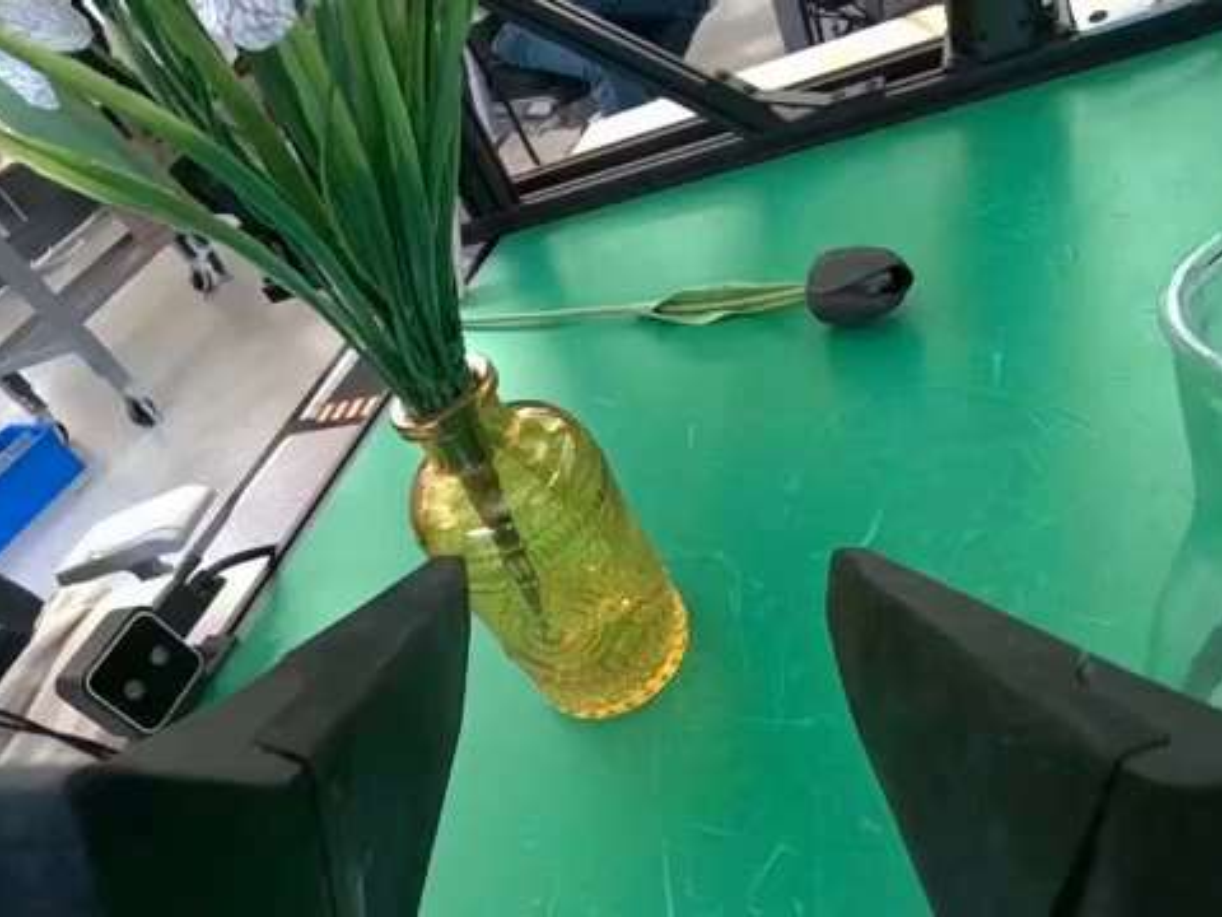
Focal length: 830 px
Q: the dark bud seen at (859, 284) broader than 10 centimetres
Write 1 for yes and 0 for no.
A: 0
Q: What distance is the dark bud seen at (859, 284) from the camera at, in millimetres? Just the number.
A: 360
